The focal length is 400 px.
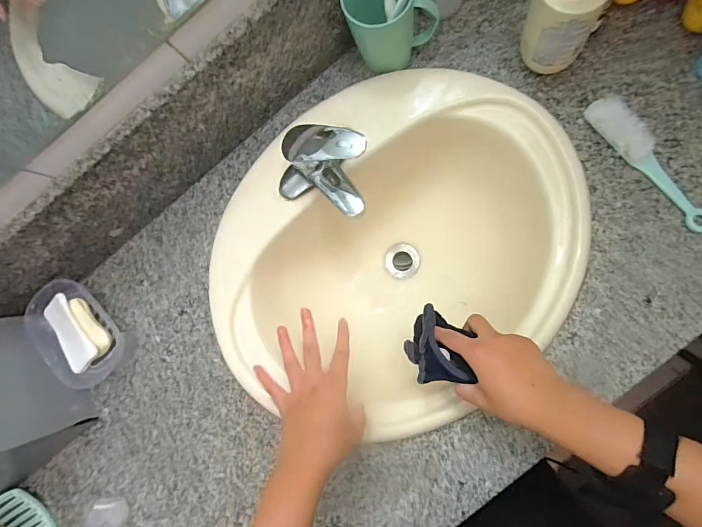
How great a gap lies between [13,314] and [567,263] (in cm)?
74.4

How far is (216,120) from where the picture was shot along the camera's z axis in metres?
0.535

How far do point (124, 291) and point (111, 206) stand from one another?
0.455 feet

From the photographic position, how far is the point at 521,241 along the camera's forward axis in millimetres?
538

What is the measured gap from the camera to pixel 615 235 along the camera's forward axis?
0.467 metres

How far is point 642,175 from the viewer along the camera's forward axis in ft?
1.527

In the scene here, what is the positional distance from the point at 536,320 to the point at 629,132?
0.261 m

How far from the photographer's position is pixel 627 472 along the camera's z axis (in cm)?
30.7

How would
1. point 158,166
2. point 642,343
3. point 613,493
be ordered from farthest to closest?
point 158,166 > point 642,343 > point 613,493

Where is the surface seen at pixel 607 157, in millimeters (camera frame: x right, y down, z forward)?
(332, -136, 478)

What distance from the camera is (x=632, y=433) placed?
0.306 m

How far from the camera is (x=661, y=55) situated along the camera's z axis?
0.469 m

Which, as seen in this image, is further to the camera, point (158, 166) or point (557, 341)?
point (158, 166)

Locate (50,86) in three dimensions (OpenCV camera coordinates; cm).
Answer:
(-47.3, -28.1, 68.9)

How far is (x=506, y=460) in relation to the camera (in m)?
0.478

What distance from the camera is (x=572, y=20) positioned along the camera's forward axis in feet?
1.304

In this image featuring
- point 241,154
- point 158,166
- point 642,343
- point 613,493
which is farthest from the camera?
point 241,154

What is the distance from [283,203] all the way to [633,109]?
47.6 cm

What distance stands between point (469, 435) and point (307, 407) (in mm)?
220

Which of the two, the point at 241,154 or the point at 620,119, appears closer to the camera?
the point at 620,119

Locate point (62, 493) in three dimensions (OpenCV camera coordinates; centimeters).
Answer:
(-40.5, 32.6, 61.2)

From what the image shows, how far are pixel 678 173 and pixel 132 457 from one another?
2.696 feet

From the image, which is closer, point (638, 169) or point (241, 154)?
point (638, 169)
